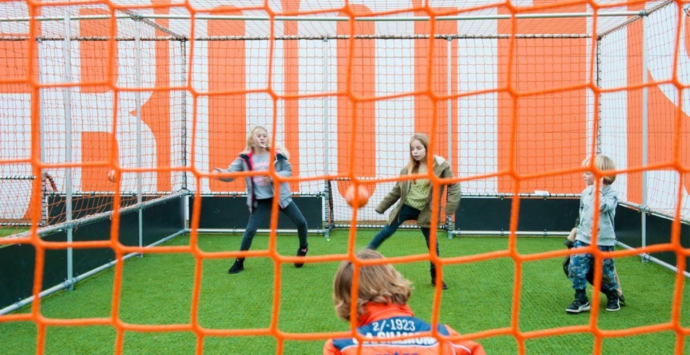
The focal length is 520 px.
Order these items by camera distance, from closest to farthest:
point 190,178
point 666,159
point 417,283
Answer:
point 417,283 < point 666,159 < point 190,178

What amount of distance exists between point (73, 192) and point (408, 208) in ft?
11.9

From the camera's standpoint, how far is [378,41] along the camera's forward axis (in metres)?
6.12

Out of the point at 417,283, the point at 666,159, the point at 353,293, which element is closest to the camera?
the point at 353,293

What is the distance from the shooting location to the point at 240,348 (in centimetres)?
247

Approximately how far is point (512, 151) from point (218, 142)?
16.5 feet

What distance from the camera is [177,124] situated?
18.3ft

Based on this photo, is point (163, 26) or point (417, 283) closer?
point (417, 283)

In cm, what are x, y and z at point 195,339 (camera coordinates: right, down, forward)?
(-74, 80, 260)

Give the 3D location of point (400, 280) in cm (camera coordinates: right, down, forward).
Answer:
(16, 29, 149)

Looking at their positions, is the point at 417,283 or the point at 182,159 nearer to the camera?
the point at 417,283

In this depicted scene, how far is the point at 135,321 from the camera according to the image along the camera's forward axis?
2.91 metres

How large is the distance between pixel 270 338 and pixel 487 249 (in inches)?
112

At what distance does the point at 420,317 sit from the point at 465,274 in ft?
3.31

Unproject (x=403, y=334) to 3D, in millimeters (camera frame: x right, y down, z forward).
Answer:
(151, 407, 1358)

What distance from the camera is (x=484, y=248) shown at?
4.92 meters

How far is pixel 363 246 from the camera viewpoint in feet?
16.4

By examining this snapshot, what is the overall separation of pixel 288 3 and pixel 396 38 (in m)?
1.07

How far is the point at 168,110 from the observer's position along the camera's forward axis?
5672 millimetres

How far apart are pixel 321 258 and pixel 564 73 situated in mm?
5037

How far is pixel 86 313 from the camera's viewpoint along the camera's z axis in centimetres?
307

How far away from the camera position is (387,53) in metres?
6.15

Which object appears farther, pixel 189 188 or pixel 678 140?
pixel 189 188
